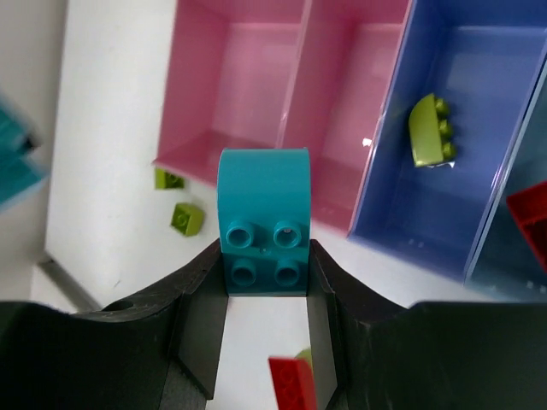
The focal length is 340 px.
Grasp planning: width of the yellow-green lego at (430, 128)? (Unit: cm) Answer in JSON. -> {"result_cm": 2.8}
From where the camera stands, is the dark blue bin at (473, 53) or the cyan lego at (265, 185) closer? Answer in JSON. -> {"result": "cyan lego"}
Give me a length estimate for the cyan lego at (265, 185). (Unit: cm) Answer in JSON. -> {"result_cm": 5.4}
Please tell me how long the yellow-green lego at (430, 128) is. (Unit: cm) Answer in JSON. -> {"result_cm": 4.8}
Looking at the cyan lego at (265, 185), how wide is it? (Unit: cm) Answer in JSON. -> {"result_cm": 3.1}
